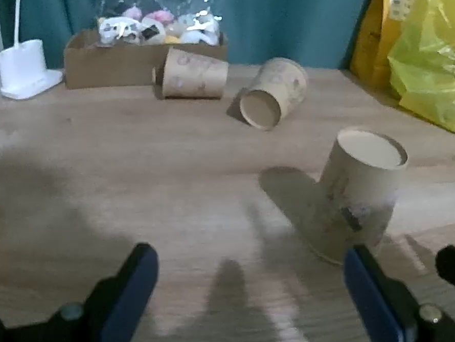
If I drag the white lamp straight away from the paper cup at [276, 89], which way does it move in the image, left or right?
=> left
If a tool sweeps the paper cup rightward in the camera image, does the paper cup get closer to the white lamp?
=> no
